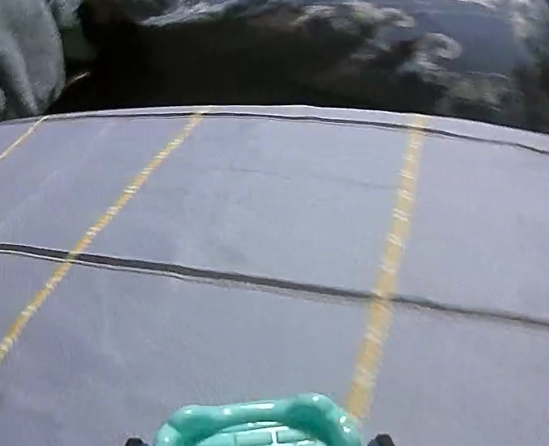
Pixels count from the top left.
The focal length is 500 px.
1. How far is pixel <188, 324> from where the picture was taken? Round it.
Around 20 cm
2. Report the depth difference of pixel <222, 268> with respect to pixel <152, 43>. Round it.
Around -40 cm
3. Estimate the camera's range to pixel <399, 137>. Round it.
Around 32 cm
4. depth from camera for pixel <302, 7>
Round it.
Around 48 cm
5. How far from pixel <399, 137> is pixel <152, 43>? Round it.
Around 44 cm
